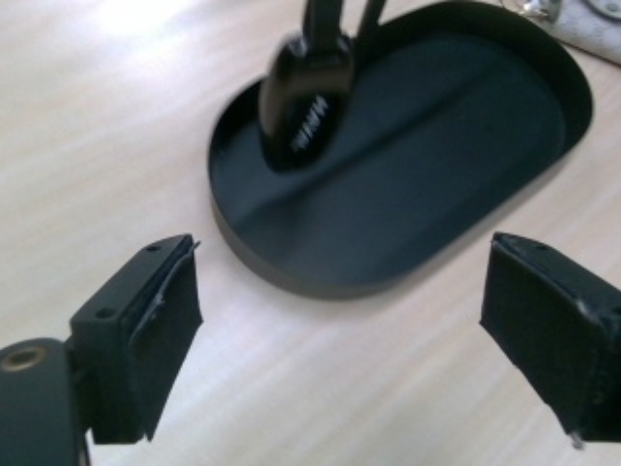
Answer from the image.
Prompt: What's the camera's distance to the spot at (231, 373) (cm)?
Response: 21.5

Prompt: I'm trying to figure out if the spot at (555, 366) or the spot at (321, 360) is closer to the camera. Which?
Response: spot at (555, 366)

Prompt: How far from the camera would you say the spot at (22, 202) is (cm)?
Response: 23.7

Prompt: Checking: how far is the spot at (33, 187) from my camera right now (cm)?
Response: 24.3

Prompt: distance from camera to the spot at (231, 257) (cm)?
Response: 24.2

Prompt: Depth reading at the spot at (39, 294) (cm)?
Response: 21.7

